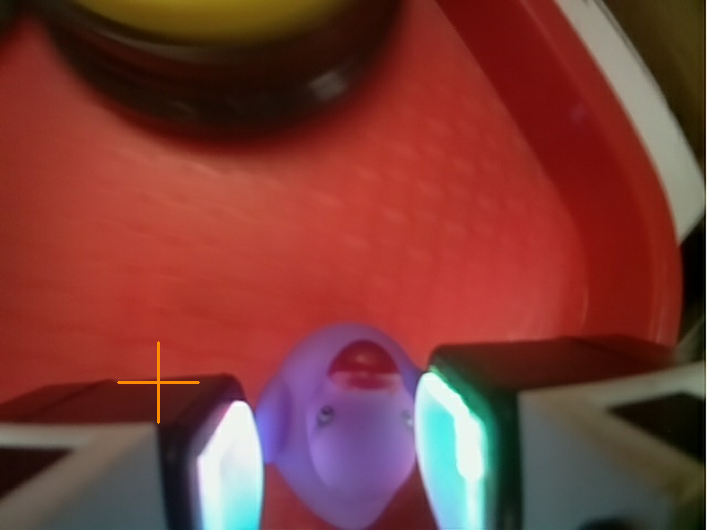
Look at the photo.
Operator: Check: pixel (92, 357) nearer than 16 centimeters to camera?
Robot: Yes.
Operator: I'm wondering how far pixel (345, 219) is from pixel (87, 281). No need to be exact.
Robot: 7 centimeters.
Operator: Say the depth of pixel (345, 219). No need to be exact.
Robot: 11 centimeters.
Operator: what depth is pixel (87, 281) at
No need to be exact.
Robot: 10 centimeters.
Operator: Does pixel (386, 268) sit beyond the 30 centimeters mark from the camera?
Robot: No.
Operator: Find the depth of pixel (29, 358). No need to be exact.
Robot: 9 centimeters.
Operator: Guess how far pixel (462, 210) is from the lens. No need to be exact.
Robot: 11 centimeters.
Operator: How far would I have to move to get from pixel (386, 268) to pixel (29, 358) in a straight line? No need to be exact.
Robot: 10 centimeters.
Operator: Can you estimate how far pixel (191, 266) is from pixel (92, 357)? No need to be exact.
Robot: 4 centimeters.
